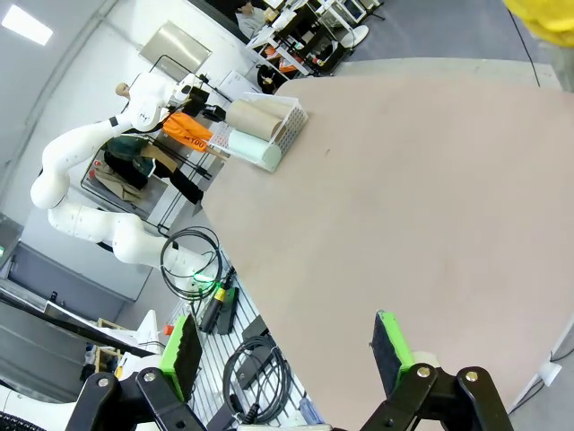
<question>What depth would a depth sensor at the camera report for the spot at (74,50)? Roughly is fine. Answer in a sentence.</question>
<answer>In camera coordinates, the spot at (74,50) has a depth of 3073mm.</answer>
<question>The spot at (288,379) vs the basket at pixel (287,121), which is nearer the lens? Answer in a sentence.</question>
<answer>Of the basket at pixel (287,121) and the spot at (288,379), the one nearer the lens is the spot at (288,379).</answer>
<question>Checking: how far is the spot at (282,66) from my camera right now? Roughly is fine. Tell me briefly.</question>
<answer>The camera is separated from the spot at (282,66) by 3338mm.</answer>
<question>Work out how far the spot at (542,411) is from the camera's viewpoint. Roughly is fine. Answer in a sentence.</question>
<answer>From the viewpoint of this photo, the spot at (542,411) is 275mm away.</answer>
<question>Where along the depth axis is the spot at (436,58), counting from the camera? Roughly is fine. Answer in a sentence.</question>
<answer>From the viewpoint of this photo, the spot at (436,58) is 1922mm away.</answer>
<question>For this image, is the spot at (394,196) less than 400mm away from the camera?</question>
<answer>no</answer>
<question>Determine whether the spot at (461,127) is positioned at a distance of less than 1000mm from the camera.</question>
<answer>yes</answer>
<question>Work out how far the spot at (394,196) is from the basket at pixel (287,121). Roughly is fine. Answer in a sentence.</question>
<answer>The vector from the spot at (394,196) to the basket at pixel (287,121) has a length of 446mm.</answer>
